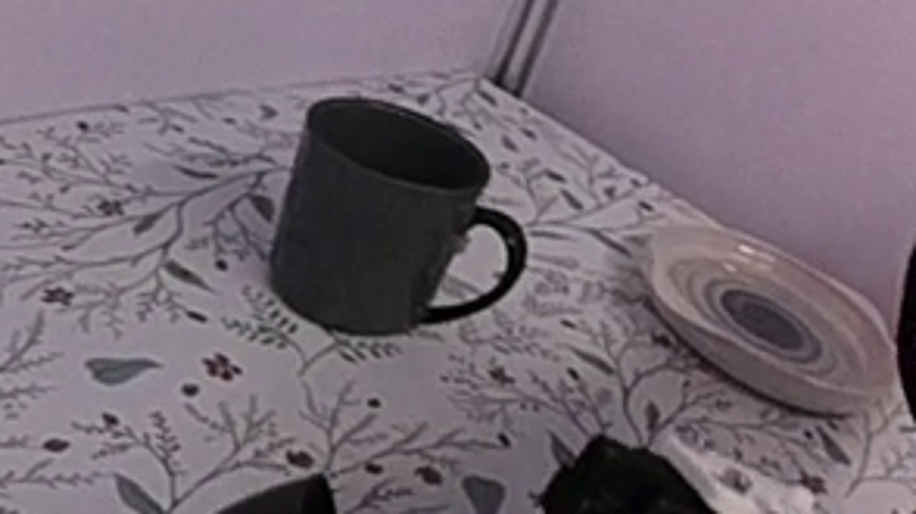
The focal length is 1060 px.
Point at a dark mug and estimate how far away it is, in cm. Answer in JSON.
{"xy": [378, 210], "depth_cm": 46.2}
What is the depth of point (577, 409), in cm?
51.7
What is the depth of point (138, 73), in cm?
62.7
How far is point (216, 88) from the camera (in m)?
0.69
